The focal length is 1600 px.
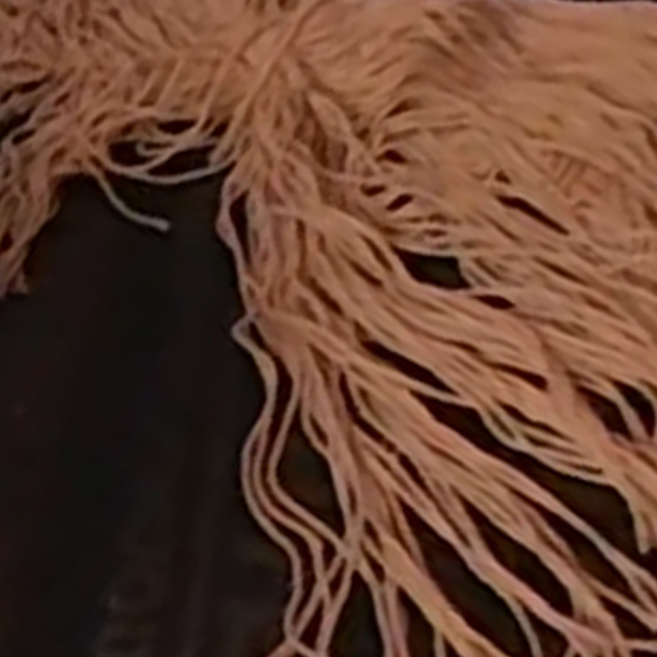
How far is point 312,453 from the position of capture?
45.5 cm

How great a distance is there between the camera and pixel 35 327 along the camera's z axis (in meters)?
0.501

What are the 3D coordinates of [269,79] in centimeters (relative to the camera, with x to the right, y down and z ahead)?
(-2.0, -8.5, 54.2)

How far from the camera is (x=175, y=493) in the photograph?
0.452 m

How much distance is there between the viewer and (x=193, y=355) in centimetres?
48.9

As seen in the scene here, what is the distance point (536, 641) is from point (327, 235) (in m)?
0.148

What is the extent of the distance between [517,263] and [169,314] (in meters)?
0.110

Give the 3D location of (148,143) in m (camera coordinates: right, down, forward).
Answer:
(-0.063, -0.064, 0.552)

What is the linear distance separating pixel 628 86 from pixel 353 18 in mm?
97

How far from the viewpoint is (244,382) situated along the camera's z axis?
0.476 m

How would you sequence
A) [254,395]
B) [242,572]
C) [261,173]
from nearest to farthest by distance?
[242,572] < [254,395] < [261,173]

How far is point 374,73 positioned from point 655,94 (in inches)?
3.79

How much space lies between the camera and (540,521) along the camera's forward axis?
435 mm

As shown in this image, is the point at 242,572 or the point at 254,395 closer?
the point at 242,572

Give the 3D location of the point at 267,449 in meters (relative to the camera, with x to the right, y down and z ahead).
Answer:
(-0.017, 0.034, 0.458)

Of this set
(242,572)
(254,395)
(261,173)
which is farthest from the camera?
(261,173)

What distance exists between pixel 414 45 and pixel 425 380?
0.130m

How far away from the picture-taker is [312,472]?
0.450m

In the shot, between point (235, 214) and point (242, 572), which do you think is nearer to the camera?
point (242, 572)

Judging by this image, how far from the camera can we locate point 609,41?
550mm

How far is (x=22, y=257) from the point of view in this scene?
1.697ft

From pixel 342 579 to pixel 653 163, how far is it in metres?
0.184
